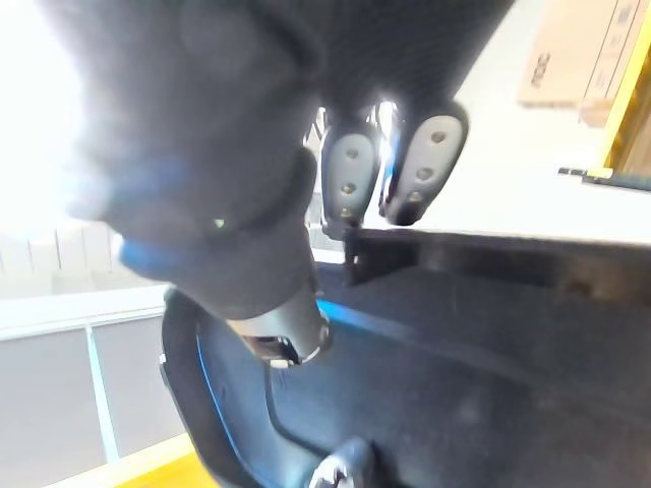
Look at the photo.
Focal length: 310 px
distance from camera to pixel <433, 67>: 5.5 centimeters
pixel <208, 401> depth from viewpoint: 28.9 centimeters
pixel <288, 234> ↔ pixel <323, 290> distance: 9.2 centimeters
